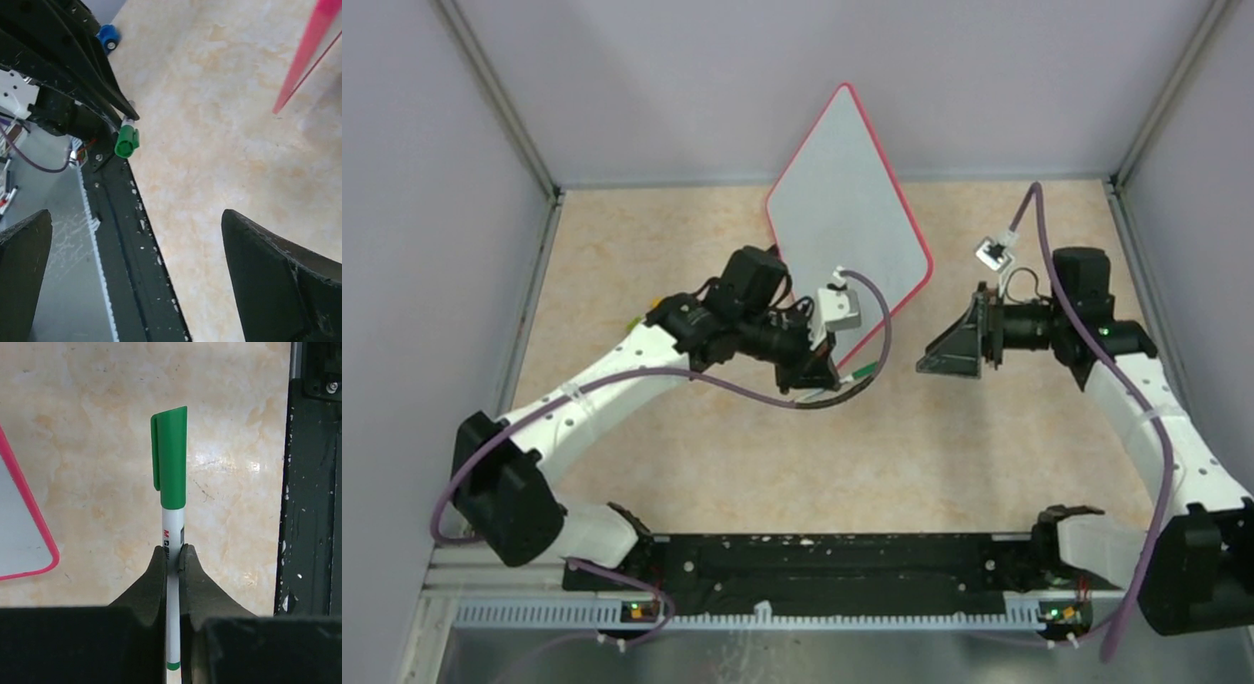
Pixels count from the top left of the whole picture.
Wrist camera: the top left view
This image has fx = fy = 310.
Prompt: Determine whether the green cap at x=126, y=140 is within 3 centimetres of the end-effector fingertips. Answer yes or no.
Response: no

